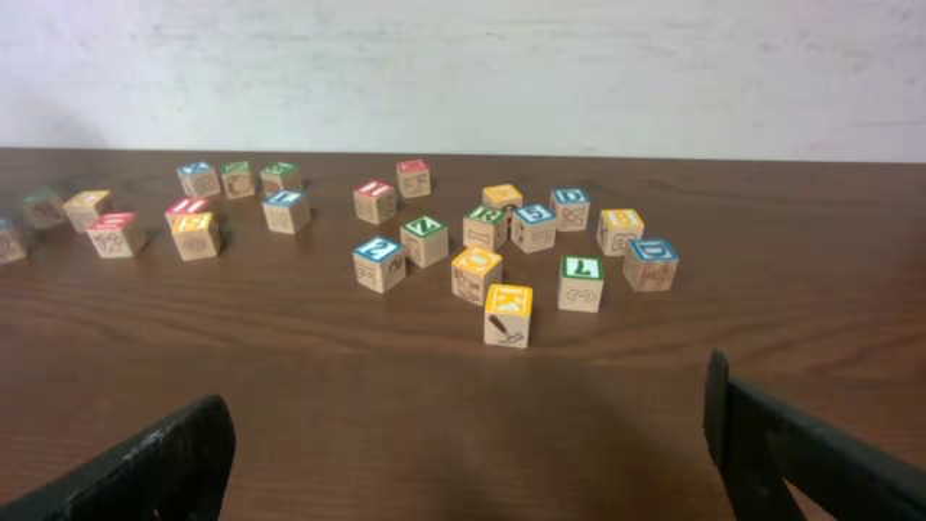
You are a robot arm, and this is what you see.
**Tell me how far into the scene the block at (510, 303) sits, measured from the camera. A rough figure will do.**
That's 32 centimeters.

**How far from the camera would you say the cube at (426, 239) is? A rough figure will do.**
Roughly 39 centimeters.

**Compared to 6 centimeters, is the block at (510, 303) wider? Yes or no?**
No.

